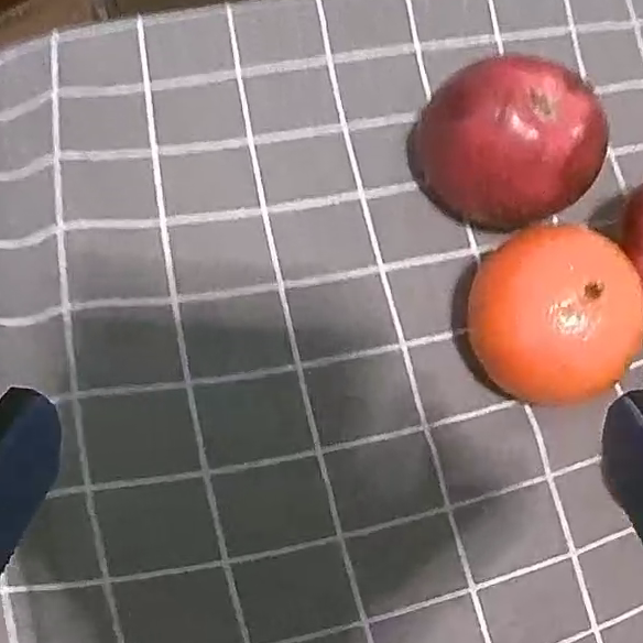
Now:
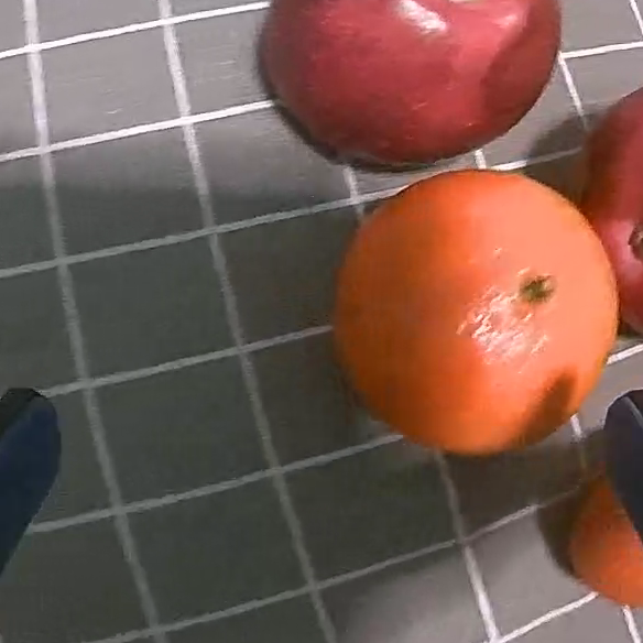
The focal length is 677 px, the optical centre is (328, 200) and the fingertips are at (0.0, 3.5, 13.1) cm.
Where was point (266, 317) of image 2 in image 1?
[419, 325]
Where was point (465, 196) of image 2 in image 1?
[547, 244]
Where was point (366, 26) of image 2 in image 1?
[487, 137]
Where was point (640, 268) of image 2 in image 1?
out of view
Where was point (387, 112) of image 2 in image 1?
[499, 192]
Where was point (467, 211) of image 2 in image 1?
[548, 254]
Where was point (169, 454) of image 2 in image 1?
[353, 413]
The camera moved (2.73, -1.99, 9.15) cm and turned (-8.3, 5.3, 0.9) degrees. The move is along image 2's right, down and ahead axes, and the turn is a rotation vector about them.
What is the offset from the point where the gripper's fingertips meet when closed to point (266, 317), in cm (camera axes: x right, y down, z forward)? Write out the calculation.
In image 1: (419, 325)
Lens distortion: small
Without the rotation = (419, 325) rotated by (8.3, -5.3, -0.9) degrees = (356, 224)
Parallax in y = 224 - 317 = -93 px
Pixels from centre = 224 - 200 = 24 px
Depth = (focal length · move down - pixels from centre · move ahead) / parallax = (677 · (-1.99) - 24 · 9.15) / (-93) = (-1347.23 - 219.6) / (-93) = -1566.83 / (-93) = 16.8 cm
Right of the camera = (x - centre x) · depth / focal length = (266 - 328) · 16.8 / 677 = -1.5 cm
Down from the camera = (y - centre y) · depth / focal length = (317 - 200) · 16.8 / 677 = 2.9 cm
Offset = (right, down, depth) - fingertips = (-1.5, 2.9, 16.8) - (0.0, 3.5, 13.1) = (-1.5, -0.6, 3.7) cm
Between the fingers? no
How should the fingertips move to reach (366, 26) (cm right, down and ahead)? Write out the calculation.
In image 1: (487, 137)
Lens distortion: too large to triangulate
Depth ≈ 14.4 cm
Right of the camera = (x - centre x) · depth / focal length = (366 - 328) · 14.4 / 677 = 0.8 cm
Down from the camera = (y - centre y) · depth / focal length = (26 - 200) · 14.4 / 677 = -3.7 cm
Offset = (right, down, depth) - fingertips = (0.8, -3.7, 14.4) - (0.0, 3.5, 13.1) = (0.8, -7.2, 1.3) cm
Between the fingers? no
